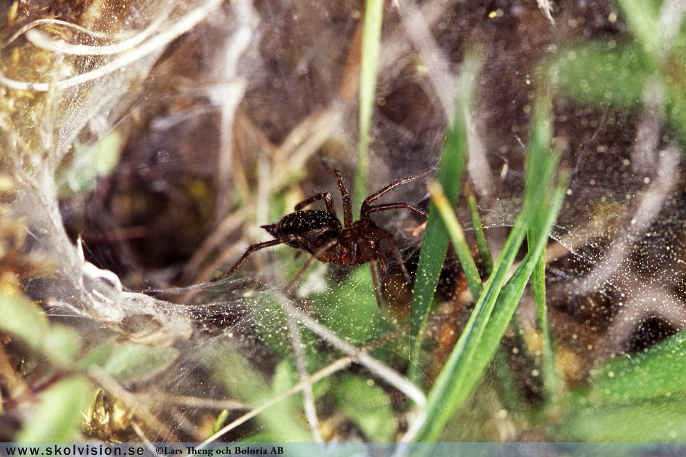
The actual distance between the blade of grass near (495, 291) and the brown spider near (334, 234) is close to 0.9 inches.
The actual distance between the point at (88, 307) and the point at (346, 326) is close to 1.0 inches.
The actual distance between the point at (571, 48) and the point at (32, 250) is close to 2.7 inches.
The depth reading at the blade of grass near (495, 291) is 1.7 inches.
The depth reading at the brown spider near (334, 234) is 2.4 inches.
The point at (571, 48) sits 2.5 inches from the camera.
